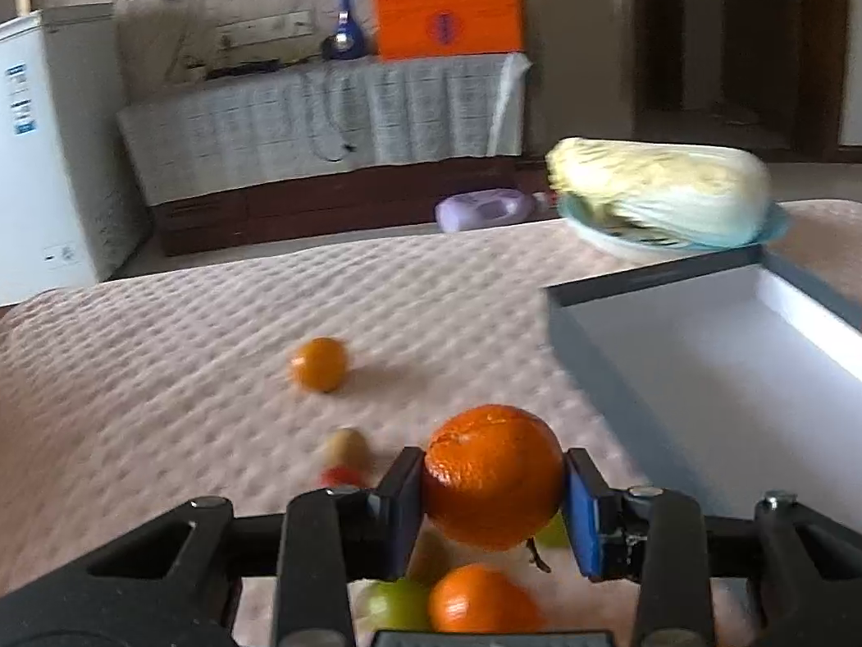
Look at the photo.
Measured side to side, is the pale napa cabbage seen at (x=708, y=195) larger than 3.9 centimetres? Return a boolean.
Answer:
True
